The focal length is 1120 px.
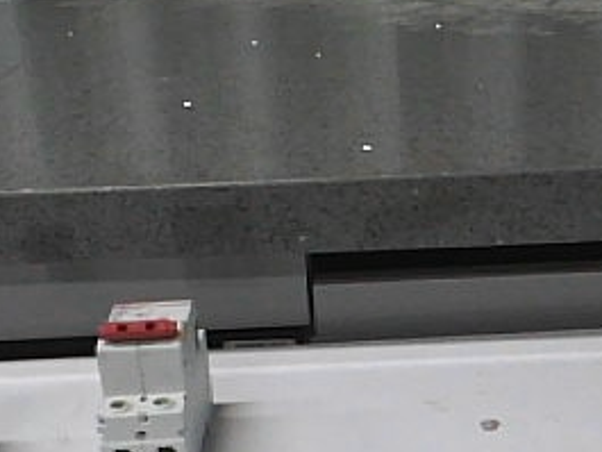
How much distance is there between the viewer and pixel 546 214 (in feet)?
1.791

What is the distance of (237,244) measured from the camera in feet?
1.837

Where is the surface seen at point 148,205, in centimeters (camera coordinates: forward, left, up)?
(55.4, 7.4, 1.0)

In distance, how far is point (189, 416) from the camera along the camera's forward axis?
46.9 cm

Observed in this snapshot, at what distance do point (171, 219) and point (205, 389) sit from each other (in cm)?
9.2

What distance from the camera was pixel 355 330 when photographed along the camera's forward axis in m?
0.592

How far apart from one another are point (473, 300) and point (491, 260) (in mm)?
24

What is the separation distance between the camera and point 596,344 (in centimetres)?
57.4

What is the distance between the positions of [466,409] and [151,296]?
174 millimetres

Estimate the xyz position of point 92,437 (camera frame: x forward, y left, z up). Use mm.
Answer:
(527, 97, -99)

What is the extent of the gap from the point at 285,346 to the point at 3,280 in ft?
0.486

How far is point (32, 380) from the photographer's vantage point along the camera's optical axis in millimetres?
587

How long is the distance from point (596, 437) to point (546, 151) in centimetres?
15.4

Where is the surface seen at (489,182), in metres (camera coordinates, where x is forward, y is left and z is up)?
(0.541, -0.092, 0.021)

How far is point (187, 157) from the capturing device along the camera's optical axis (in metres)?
0.594

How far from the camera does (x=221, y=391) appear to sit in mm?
556

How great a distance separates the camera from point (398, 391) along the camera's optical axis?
1.782 ft
